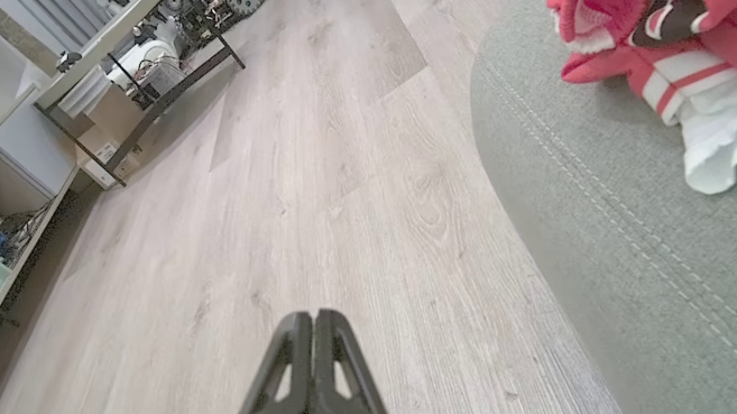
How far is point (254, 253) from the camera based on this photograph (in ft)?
3.943

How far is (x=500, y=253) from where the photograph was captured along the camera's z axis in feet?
2.578

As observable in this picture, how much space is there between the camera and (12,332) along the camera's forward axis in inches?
73.19

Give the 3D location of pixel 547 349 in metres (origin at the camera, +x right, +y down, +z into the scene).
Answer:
(0.200, 0.162, 0.641)

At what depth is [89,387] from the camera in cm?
122.9

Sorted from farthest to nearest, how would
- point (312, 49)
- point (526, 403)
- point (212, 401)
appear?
point (312, 49), point (212, 401), point (526, 403)

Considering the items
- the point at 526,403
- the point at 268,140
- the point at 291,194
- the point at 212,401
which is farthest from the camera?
the point at 268,140

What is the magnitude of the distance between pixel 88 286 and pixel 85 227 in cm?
59.4

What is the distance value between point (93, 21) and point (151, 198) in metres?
2.135

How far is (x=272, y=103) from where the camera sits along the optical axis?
1823 millimetres

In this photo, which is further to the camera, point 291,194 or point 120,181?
point 120,181

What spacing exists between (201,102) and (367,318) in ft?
6.059

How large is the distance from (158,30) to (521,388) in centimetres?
324.7

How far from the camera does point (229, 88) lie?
2305mm

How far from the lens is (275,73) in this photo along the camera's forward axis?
80.58 inches

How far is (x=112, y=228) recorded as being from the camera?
76.90 inches

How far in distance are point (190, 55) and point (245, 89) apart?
1.424 metres

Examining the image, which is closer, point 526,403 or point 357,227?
point 526,403

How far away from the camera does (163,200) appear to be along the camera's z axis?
71.81 inches

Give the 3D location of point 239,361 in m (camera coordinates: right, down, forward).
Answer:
(-0.229, 0.277, 0.958)

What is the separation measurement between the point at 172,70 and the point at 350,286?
2388 millimetres

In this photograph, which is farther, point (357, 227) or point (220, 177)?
point (220, 177)

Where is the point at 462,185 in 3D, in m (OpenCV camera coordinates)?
(0.152, -0.032, 0.938)
